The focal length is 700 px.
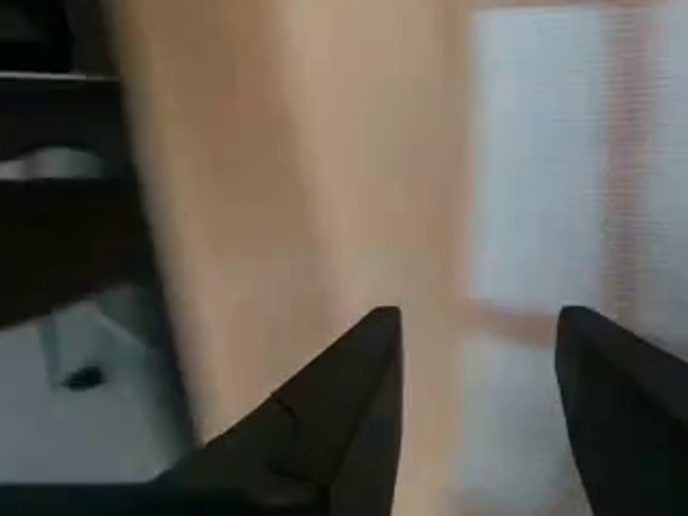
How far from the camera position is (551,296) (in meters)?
0.13

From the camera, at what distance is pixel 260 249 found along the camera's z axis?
0.18 m

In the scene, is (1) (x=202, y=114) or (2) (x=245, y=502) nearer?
(2) (x=245, y=502)

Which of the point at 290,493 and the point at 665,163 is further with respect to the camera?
the point at 665,163

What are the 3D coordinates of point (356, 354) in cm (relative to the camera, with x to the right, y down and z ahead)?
(0.2, 1.2, 8.7)

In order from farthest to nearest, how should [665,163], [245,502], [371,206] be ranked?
[371,206] → [665,163] → [245,502]

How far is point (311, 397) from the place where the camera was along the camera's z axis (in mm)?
75

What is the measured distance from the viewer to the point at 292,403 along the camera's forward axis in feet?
0.24

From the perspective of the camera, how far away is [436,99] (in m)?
0.14

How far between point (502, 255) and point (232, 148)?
79 mm

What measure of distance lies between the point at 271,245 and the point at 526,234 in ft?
0.23

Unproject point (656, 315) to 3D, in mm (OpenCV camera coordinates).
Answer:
(57, 11, 122)

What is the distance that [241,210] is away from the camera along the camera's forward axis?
18.4 cm

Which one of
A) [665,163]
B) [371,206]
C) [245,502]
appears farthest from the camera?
[371,206]

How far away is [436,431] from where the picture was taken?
0.16 metres

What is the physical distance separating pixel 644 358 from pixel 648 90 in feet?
0.19

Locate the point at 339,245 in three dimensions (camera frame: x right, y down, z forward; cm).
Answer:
(0.0, -0.3, 16.5)

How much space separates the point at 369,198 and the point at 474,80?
3.7 cm

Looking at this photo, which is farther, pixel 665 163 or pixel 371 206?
pixel 371 206

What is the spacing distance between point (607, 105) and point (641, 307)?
0.123 feet

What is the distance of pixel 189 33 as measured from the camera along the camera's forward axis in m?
0.18

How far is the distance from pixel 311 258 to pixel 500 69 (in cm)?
6.6

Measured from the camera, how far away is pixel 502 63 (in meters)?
0.13
